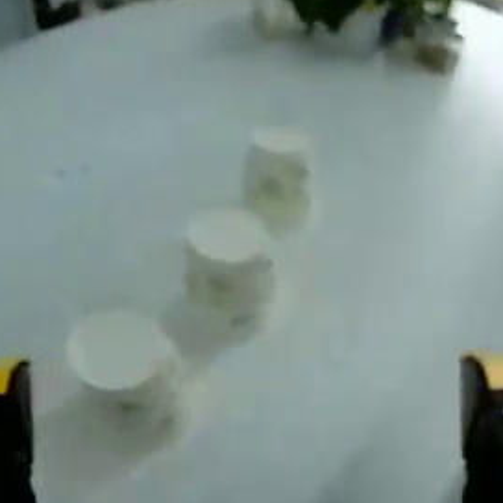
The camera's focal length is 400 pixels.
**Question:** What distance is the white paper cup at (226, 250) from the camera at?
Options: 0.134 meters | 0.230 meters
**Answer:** 0.230 meters

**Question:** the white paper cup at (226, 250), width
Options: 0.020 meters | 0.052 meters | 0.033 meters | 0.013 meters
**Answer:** 0.052 meters

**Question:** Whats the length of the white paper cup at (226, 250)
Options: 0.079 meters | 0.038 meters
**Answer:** 0.079 meters

